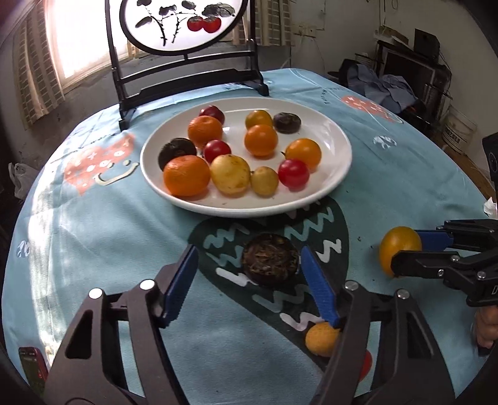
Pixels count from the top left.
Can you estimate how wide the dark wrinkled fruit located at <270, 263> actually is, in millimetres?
40

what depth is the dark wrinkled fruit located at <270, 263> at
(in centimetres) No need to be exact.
13

